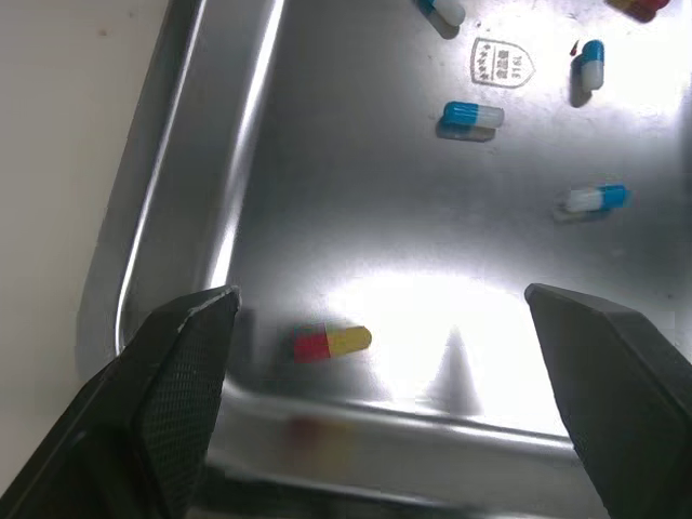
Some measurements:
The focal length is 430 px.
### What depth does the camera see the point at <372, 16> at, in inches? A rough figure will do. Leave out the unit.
6

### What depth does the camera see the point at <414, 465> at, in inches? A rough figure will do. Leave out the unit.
4

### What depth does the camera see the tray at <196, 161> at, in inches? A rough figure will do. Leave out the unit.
5

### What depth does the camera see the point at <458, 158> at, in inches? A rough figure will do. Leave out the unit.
6

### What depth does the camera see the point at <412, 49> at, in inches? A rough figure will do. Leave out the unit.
6

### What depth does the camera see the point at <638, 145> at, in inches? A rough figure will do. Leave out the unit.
6

